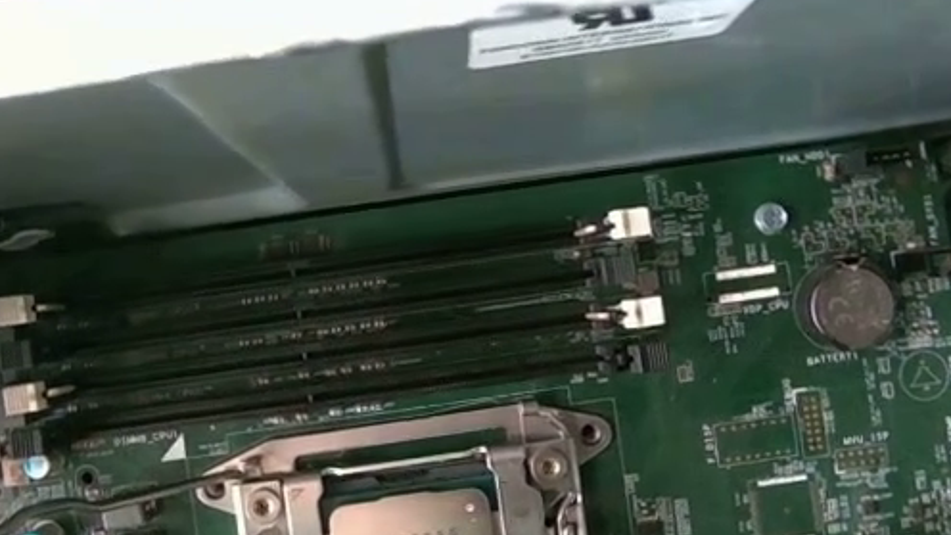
The coin battery: how wide? (Unit: mm) Just the number.
23
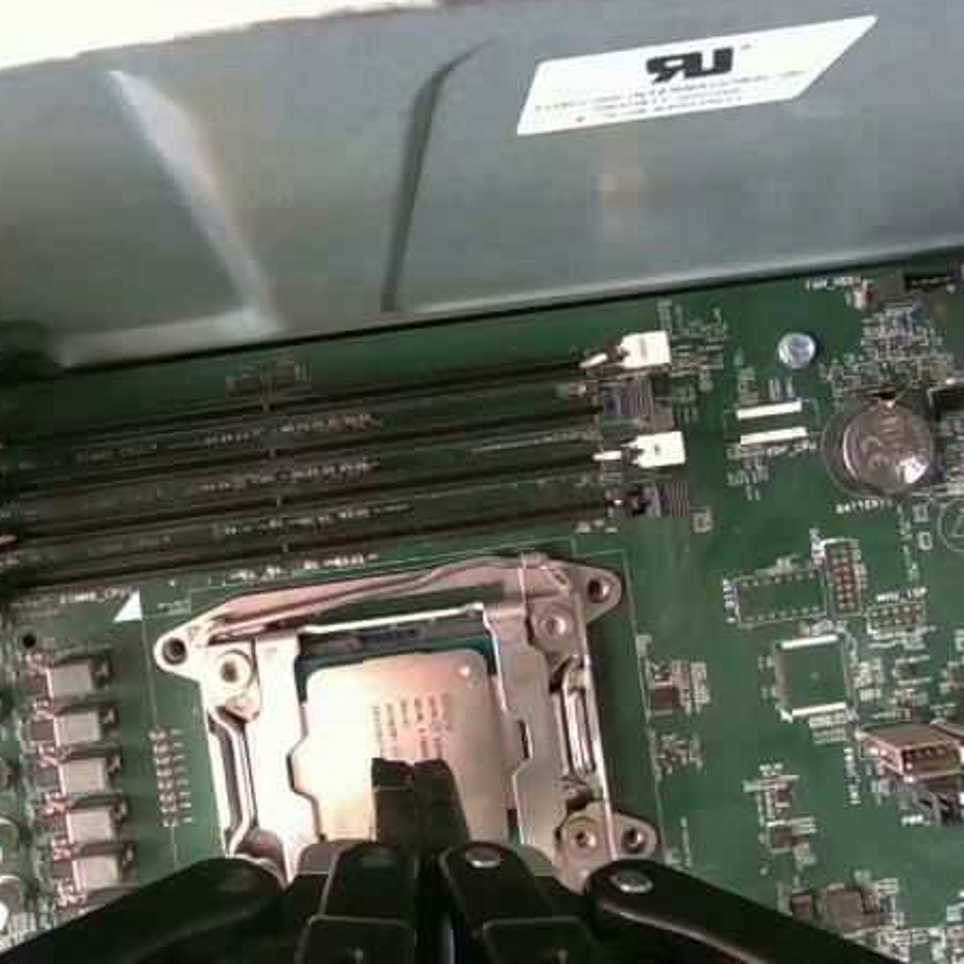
The round coin battery: how wide? (Unit: mm) Just the number.
23
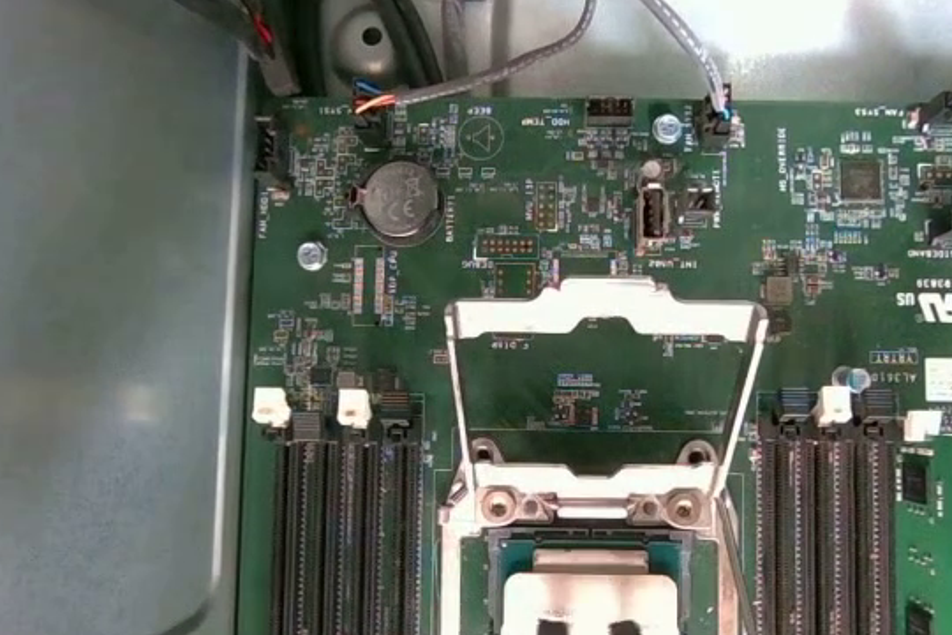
The round silver coin battery: how wide? (Unit: mm) Just the number.
21
